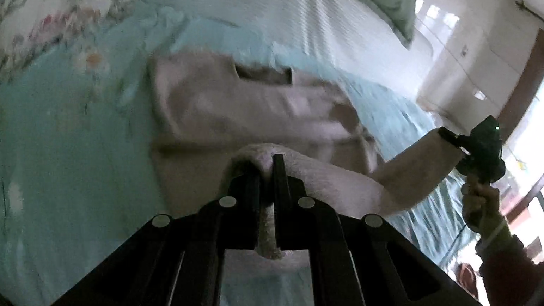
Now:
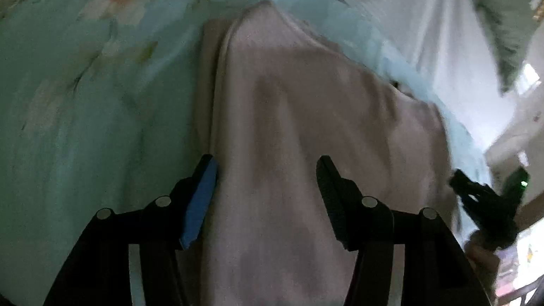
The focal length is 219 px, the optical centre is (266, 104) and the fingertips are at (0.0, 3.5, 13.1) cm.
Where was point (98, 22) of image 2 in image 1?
[85, 76]
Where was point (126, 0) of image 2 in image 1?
[96, 60]
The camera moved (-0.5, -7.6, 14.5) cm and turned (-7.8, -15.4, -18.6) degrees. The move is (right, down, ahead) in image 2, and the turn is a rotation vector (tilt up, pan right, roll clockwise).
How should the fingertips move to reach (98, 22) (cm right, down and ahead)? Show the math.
Match in image 1: (85, 76)
Lens distortion: too large to triangulate
Estimated depth ≈ 16.9 cm
Right of the camera ≈ -17.8 cm
Down from the camera ≈ -8.6 cm
Offset = (right, down, depth) - fingertips = (-17.8, -8.6, 16.9) - (0.0, 3.5, 13.1) = (-17.8, -12.1, 3.8) cm
Would the fingertips close on that exact spot? no
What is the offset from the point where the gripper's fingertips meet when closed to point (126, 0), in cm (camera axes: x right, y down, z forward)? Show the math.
Match in image 1: (96, 60)
Lens distortion: too large to triangulate
Estimated depth ≈ 20.0 cm
Right of the camera ≈ -16.6 cm
Down from the camera ≈ -12.4 cm
Offset = (right, down, depth) - fingertips = (-16.6, -12.4, 20.0) - (0.0, 3.5, 13.1) = (-16.6, -15.9, 6.9) cm
Would the fingertips close on that exact spot? no
